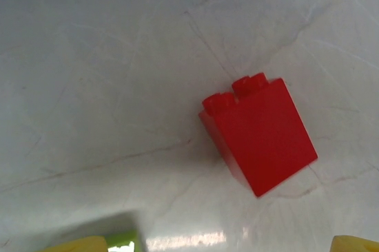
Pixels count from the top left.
Input: How far are the fingers' ends from the red brick seen at 258,137, in inches? Roughly is fine.
Output: roughly 2 in
